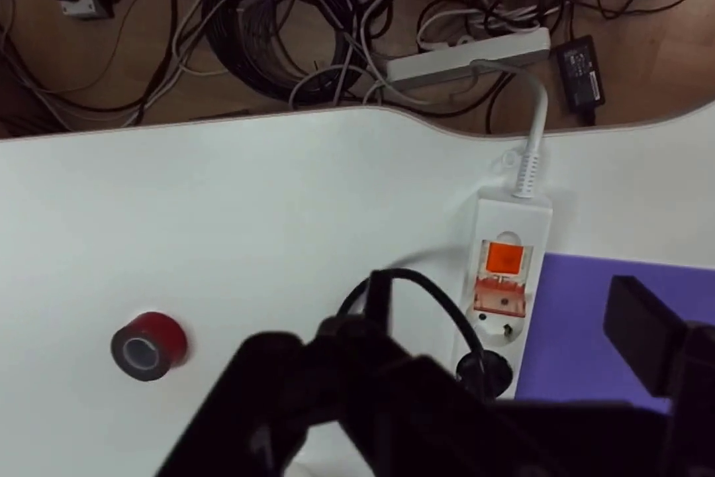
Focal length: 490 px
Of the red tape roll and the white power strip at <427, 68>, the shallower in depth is the red tape roll.
